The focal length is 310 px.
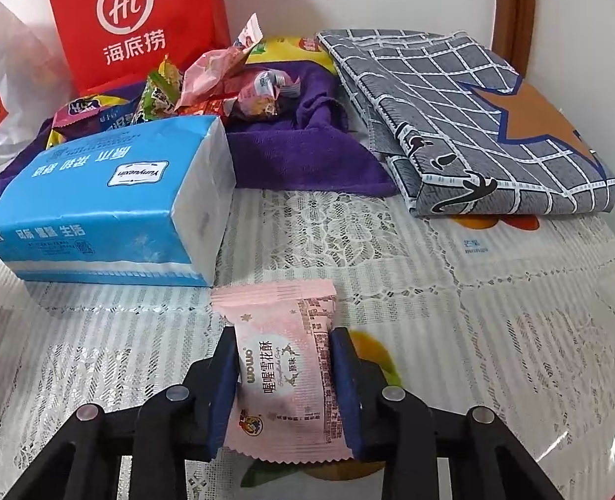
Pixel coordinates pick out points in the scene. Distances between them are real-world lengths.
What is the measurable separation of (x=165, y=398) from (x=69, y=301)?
12.1 cm

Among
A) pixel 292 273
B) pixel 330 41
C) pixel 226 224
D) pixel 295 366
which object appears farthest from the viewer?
pixel 330 41

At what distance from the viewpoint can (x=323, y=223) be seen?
174 millimetres

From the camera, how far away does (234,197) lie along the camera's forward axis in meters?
0.19

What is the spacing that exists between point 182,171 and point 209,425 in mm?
96

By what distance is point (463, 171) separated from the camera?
0.507 feet

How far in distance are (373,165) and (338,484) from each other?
0.18m

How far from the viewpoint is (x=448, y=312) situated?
0.14m

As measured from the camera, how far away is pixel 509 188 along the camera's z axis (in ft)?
0.52

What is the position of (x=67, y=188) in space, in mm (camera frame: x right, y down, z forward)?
(-116, -31, 112)

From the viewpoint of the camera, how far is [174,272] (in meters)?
0.13

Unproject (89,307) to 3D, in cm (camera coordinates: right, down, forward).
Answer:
(-12.0, 3.1, 13.5)

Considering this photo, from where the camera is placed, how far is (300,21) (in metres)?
0.38

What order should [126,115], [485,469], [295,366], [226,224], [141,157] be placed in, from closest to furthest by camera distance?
1. [485,469]
2. [295,366]
3. [141,157]
4. [226,224]
5. [126,115]

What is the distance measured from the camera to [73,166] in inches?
4.85

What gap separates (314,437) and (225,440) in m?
0.03

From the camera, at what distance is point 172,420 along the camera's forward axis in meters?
0.06

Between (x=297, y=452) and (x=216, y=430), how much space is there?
0.129ft

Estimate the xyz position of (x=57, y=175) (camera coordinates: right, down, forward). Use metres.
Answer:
(-0.134, -0.042, 0.120)

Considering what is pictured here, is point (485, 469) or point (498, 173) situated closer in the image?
point (485, 469)

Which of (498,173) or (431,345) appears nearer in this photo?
(431,345)

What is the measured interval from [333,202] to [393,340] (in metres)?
0.10

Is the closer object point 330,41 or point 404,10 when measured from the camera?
point 330,41
